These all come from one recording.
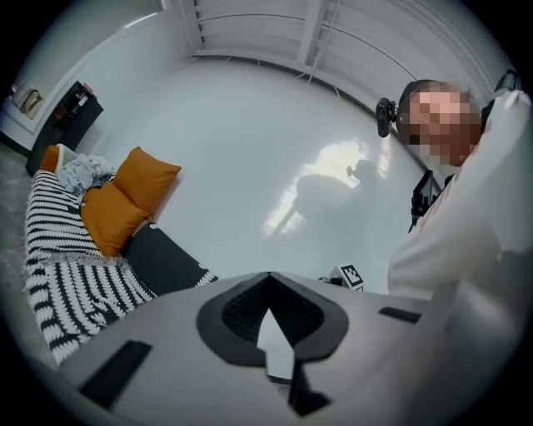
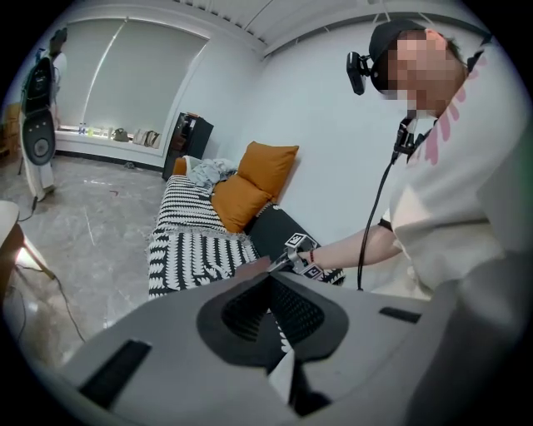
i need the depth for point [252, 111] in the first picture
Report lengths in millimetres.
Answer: The camera is 854 mm from point [252, 111] in the first picture.
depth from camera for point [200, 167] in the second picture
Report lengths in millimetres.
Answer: 1173 mm from the camera.
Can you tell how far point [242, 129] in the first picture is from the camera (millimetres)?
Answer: Roughly 808 mm from the viewpoint.
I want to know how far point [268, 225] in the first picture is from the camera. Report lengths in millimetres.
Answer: It's roughly 691 mm from the lens.
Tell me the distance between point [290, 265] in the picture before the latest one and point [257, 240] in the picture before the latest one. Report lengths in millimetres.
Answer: About 229 mm, straight-line.
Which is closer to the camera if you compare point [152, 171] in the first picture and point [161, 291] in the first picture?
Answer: Point [161, 291] in the first picture is the nearer one.
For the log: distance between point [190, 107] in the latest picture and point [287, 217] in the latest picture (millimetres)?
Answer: approx 2240 mm
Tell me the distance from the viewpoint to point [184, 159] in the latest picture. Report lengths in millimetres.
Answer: Roughly 1165 mm.
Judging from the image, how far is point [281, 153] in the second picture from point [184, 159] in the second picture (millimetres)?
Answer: Estimated: 1093 mm.
